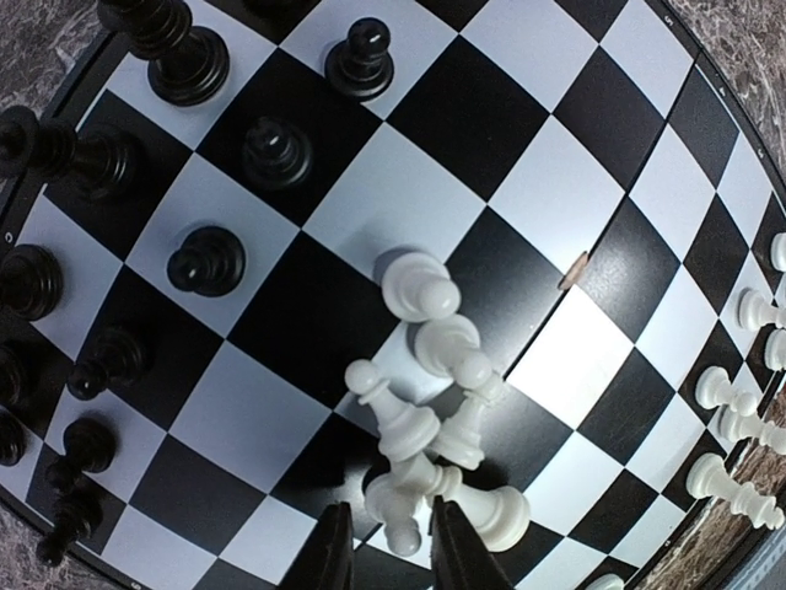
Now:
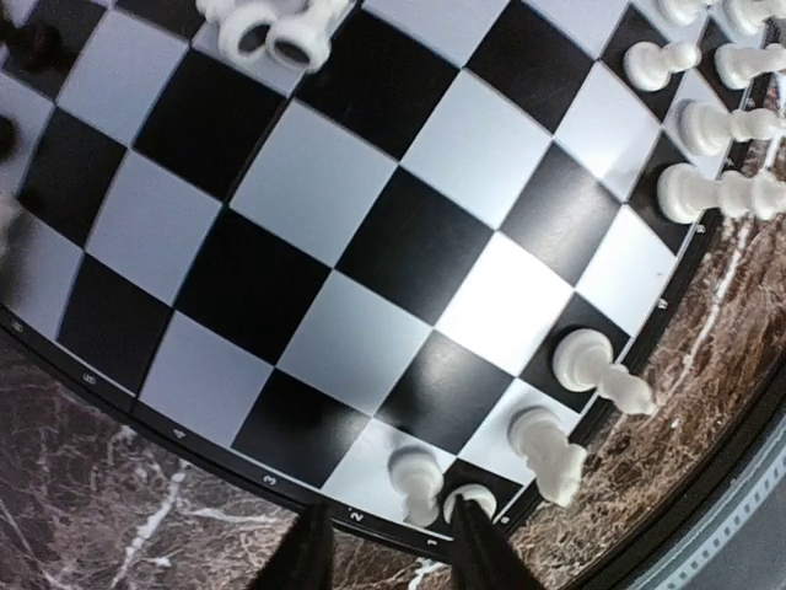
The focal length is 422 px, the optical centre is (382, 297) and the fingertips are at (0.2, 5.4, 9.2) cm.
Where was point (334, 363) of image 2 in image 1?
out of view
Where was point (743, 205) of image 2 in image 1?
[747, 513]
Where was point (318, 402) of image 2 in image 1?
out of view
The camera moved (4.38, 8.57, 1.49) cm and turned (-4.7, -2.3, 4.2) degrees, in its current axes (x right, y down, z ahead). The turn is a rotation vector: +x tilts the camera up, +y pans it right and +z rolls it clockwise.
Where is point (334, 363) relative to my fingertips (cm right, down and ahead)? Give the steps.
Same point in image 1: out of view, so can't triangulate
Estimated depth ≈ 11.4 cm
Right of the camera = (x - centre x) × depth / focal length = (334 - 382) × 11.4 / 422 = -1.3 cm
Down from the camera = (y - centre y) × depth / focal length = (363 - 297) × 11.4 / 422 = 1.8 cm
Offset = (right, down, depth) - fingertips = (-1.3, 1.8, 11.4) - (0.2, 5.4, 9.2) = (-1.5, -3.6, 2.2) cm
Between the fingers? no
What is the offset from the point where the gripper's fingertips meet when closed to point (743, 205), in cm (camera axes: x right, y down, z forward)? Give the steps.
Same point in image 1: (747, 513)
Lens distortion: too large to triangulate
Estimated depth ≈ 8.3 cm
Right of the camera ≈ 9.8 cm
Down from the camera ≈ -2.5 cm
Offset = (right, down, depth) - fingertips = (9.8, -2.5, 8.3) - (0.2, 5.4, 9.2) = (9.6, -7.9, -0.9) cm
Between the fingers? no
